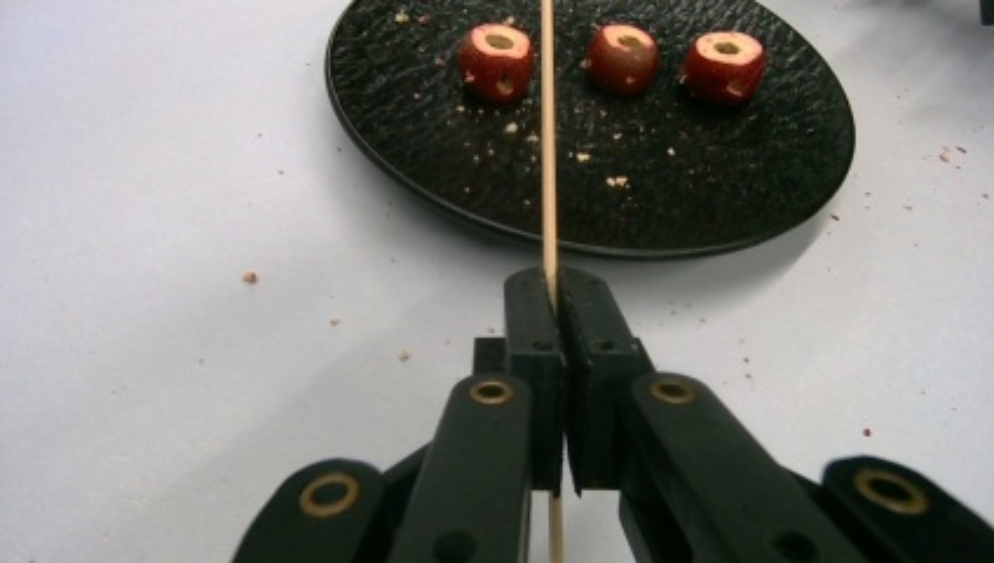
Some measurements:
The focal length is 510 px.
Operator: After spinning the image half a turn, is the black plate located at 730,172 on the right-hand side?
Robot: no
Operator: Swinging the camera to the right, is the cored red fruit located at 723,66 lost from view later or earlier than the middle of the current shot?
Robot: later
